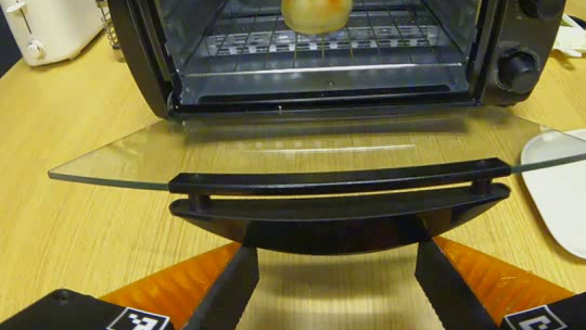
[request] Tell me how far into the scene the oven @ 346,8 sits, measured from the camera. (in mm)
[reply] Looks like 284 mm.
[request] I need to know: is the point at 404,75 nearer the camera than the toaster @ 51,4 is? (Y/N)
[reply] Y
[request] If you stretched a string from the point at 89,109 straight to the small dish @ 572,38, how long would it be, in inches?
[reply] I'd say 23.9 in.
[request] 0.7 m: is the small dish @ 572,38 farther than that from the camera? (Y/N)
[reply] N
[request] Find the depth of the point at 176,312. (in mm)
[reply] 100 mm from the camera.
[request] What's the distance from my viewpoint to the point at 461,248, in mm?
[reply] It's roughly 131 mm from the lens.
